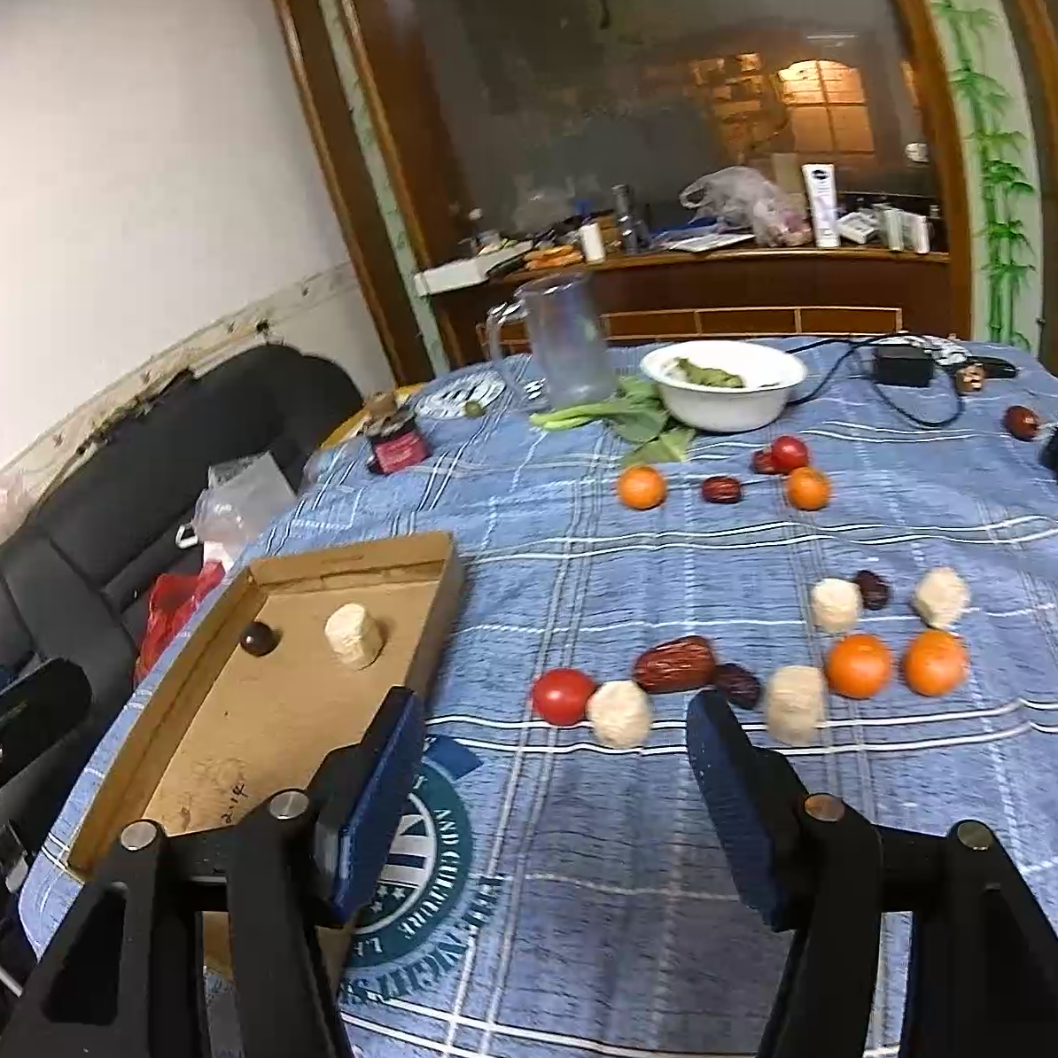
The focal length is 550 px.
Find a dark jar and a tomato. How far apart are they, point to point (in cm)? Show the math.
Dark jar: pixel (392, 443), depth ≈ 53.9 cm
Tomato: pixel (561, 696), depth ≈ 25.7 cm
Gap across the image ≈ 25.2 cm
Depth gap = 53.9 − 25.7 = 28.2 cm
Straight-line distance = √(gap across the image² + depth gap²) = √(25.2² + 28.2²) = 37.8 cm
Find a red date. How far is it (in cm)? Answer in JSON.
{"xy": [678, 664], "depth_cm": 26.0}
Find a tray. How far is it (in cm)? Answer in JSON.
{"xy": [350, 556], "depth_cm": 39.4}
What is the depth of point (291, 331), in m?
1.418
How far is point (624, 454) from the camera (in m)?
0.478
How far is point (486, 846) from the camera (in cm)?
22.4
